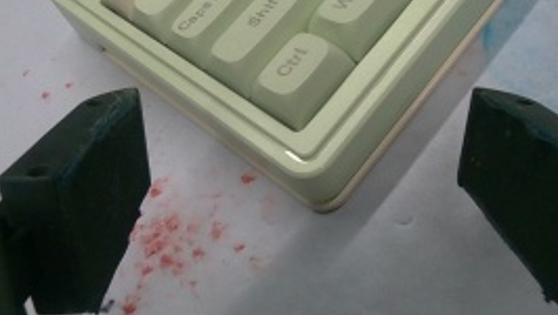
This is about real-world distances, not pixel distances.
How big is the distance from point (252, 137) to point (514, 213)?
95 millimetres

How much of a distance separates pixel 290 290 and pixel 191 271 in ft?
0.139

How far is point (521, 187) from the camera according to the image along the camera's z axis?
0.302 feet

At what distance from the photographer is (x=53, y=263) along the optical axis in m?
0.078

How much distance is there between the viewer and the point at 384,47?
164 millimetres

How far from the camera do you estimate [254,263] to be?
6.97 inches

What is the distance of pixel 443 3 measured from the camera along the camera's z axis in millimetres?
170

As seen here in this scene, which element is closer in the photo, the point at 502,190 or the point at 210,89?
the point at 502,190

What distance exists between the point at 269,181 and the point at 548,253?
119mm

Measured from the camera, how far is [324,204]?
0.571 ft

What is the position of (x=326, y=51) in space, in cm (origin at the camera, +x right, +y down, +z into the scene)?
(1.7, -3.8, 16.1)

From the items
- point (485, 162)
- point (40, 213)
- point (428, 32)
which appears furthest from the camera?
point (428, 32)

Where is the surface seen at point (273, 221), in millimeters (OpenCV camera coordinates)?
(-2, 25, 183)

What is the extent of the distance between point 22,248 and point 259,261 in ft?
0.366

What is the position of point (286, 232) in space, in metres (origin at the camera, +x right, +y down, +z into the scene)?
(0.003, 0.029, 0.179)

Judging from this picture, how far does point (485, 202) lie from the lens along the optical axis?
10.4cm

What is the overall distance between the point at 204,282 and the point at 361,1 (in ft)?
0.402

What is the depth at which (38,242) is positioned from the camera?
7.6 cm

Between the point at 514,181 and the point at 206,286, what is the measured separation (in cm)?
12.3

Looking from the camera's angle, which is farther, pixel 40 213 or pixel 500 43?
pixel 500 43

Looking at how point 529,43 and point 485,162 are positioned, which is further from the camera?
point 529,43

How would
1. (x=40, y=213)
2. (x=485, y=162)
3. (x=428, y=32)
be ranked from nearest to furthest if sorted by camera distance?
(x=40, y=213)
(x=485, y=162)
(x=428, y=32)

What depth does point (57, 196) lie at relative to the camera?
0.073 m
